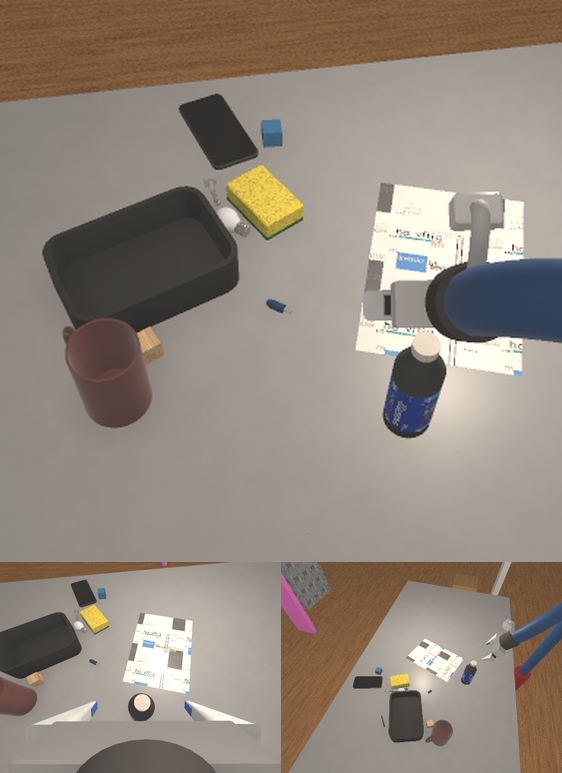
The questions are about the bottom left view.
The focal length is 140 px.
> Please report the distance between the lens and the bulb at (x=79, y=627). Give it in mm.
487 millimeters
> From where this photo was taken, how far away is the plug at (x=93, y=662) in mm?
450 millimeters
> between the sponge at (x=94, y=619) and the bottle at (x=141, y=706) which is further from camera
the sponge
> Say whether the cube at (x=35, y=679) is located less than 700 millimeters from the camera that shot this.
yes
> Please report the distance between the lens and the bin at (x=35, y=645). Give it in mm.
482 millimeters
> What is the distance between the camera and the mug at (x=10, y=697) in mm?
321 millimeters
